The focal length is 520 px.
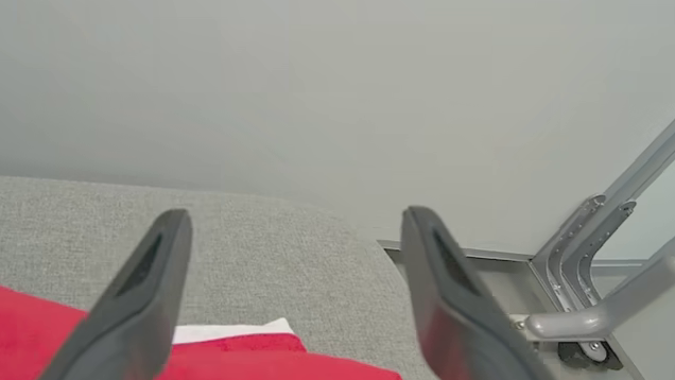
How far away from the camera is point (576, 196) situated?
2.873 feet

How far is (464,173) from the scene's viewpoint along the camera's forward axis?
0.770m

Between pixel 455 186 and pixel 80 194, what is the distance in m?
0.576

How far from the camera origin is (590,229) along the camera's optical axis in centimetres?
87.4

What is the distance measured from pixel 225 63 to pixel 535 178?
0.511 metres

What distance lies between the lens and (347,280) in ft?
1.152

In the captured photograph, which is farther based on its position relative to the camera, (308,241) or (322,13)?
(322,13)

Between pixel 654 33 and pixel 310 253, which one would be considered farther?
pixel 654 33

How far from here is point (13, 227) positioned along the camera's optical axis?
0.915 feet

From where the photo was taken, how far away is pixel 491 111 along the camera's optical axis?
682 mm

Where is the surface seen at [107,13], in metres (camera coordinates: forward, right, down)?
(0.465, -0.219, -0.168)

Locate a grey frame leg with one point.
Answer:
(607, 311)

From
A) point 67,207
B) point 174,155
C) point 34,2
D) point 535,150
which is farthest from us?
point 535,150

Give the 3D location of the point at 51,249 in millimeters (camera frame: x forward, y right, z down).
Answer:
(277, -157, 34)

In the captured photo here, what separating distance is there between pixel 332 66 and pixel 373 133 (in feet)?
0.414

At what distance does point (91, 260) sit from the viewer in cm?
28.2

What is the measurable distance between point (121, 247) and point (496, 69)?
48.9 centimetres

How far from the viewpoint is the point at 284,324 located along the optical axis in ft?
0.974
